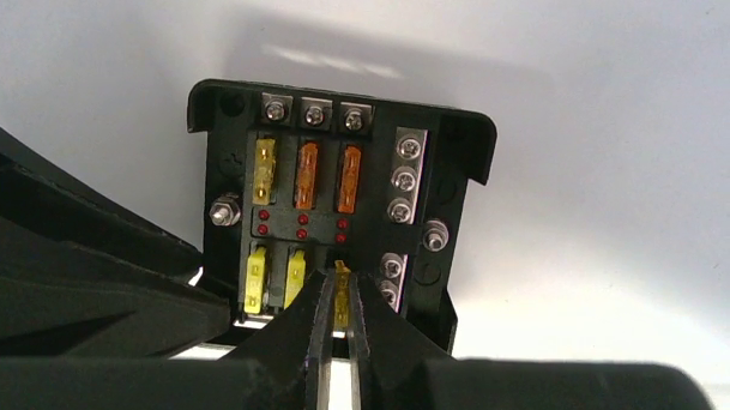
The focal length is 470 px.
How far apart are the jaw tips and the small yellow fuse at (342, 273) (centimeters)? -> 0.4
